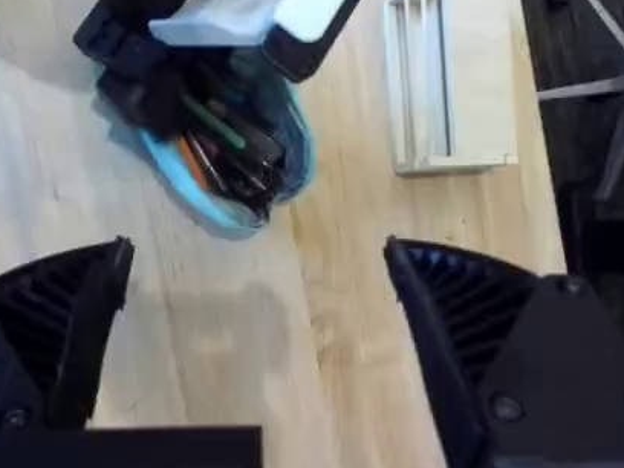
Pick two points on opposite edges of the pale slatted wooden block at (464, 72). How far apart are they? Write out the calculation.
Physical span ≈ 12.2 cm
Edges: (384, 74), (511, 71)
Apparent span = √((511 − 384)² + (74 − 71)²) = 127 px
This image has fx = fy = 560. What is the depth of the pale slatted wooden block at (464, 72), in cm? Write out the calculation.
Distance from the camera = focal length × physical span ÷ apparent span = 560 × 12.2 ÷ 127 = 53.8 cm
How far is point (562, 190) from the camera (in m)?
1.680
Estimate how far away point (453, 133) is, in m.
0.537
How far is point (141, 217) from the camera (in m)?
0.520
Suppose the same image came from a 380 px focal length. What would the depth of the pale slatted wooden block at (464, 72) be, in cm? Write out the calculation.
Distance from the camera = focal length × physical span ÷ apparent span = 380 × 12.2 ÷ 127 = 36.5 cm
